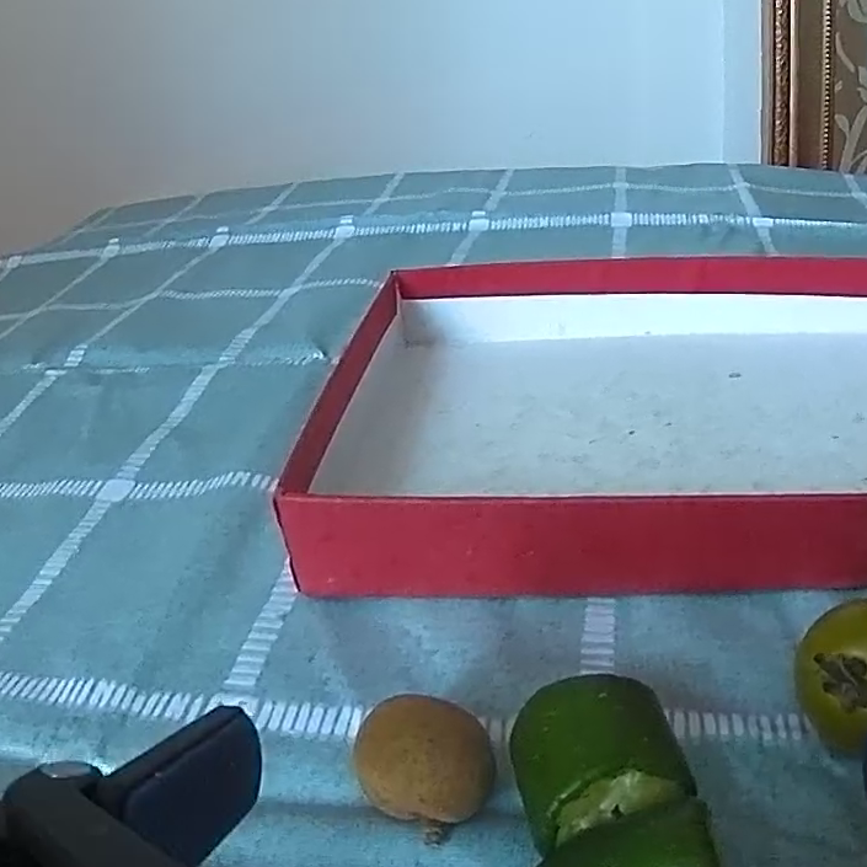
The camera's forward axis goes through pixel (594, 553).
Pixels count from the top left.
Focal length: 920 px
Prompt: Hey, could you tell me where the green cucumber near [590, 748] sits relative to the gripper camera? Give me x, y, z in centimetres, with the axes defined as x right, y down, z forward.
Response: (0.5, 4.7, 16.5)

